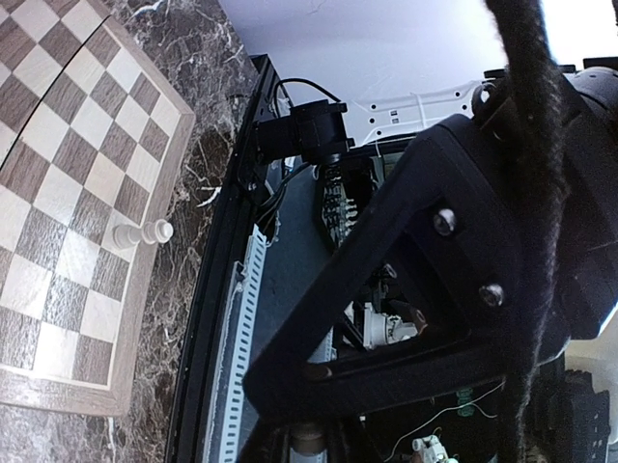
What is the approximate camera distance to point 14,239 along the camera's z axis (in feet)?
0.449

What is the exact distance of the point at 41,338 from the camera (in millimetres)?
145

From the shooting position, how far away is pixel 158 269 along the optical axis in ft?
0.932

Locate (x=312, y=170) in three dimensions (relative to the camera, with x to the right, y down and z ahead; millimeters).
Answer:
(27, -143, 753)

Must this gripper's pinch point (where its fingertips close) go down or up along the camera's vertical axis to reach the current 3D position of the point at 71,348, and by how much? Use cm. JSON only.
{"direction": "down", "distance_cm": 1.8}

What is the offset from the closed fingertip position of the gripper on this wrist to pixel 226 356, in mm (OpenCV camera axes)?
(-88, 89, 266)

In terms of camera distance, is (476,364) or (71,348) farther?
(71,348)

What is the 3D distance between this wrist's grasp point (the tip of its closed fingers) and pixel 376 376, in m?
0.031

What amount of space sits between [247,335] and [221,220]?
5.91 inches

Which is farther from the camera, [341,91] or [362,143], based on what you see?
[341,91]

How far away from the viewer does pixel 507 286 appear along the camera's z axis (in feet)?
0.210

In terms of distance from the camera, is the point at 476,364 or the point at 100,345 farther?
the point at 100,345

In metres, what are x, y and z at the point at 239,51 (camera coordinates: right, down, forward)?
(-0.098, -0.291, 0.473)

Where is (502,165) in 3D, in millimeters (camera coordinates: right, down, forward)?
(47, -16, 67)

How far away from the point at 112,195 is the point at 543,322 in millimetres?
250

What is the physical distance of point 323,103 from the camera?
1.354ft

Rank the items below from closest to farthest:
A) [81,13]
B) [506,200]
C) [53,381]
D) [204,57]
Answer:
[506,200], [53,381], [81,13], [204,57]

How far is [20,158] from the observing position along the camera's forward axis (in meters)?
0.142

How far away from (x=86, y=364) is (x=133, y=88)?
214mm

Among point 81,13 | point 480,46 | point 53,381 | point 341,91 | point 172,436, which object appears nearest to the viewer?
point 53,381

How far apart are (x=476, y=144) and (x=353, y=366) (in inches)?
2.45

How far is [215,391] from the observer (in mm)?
327

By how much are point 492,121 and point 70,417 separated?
10.99 inches

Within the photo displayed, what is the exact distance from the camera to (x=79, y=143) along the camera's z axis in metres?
0.185

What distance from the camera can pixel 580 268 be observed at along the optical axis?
5.2cm

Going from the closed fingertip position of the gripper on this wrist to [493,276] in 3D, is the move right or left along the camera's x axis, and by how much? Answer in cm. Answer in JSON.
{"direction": "right", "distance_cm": 4.1}

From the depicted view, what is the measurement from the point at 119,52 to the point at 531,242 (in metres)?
0.293
